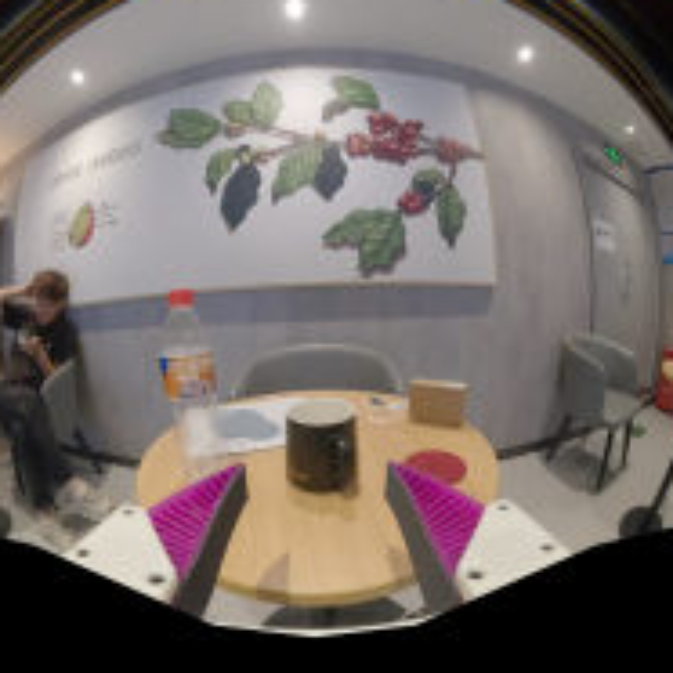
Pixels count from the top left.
**What is the distance between the person at pixel (45, 352) and the grey chair at pixel (320, 370), measured point to point? (in cm) Answer in a sentence.**
Taking depth into account, the person at pixel (45, 352) and the grey chair at pixel (320, 370) are 146.9 centimeters apart.

**What's the range from the camera to the round wooden table at pixel (316, 533)? (in cm) Answer in a sentence.**
The round wooden table at pixel (316, 533) sits 27.5 centimeters from the camera.

**Guess how far point (251, 331) is from the lens. (in cm) Answer in a sentence.**
Seen from the camera, point (251, 331) lies at a depth of 146.7 centimeters.

**Would you say the person at pixel (45, 352) is behind the black cup at pixel (323, 450), depth-wise, from the camera's view? Return a boolean.**
True

**Let me check the distance from the round wooden table at pixel (316, 533) to the small brown box at pixel (439, 403). (in cm) Answer in a sentence.**
The distance separating the round wooden table at pixel (316, 533) and the small brown box at pixel (439, 403) is roughly 33.5 centimeters.

**Give the depth of the grey chair at pixel (320, 370) relative to the camera. (in cm) Answer in a sentence.**
Along the camera's viewing axis, the grey chair at pixel (320, 370) is 134.9 centimeters out.

